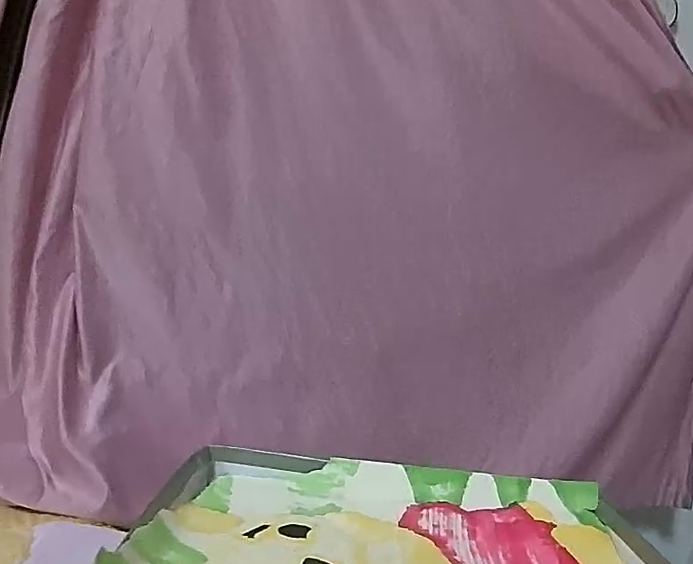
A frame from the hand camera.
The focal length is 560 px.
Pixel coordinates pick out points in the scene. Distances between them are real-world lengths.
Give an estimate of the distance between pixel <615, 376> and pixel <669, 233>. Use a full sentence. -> Measured point to point, pixel <615, 376> and pixel <669, 233> are 34.7 cm apart.
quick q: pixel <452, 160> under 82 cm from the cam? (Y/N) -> N
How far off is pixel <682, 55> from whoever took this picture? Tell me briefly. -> Pixel <682, 55> lies at roughly 103.6 cm from the camera.
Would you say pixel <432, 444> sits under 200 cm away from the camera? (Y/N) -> Y
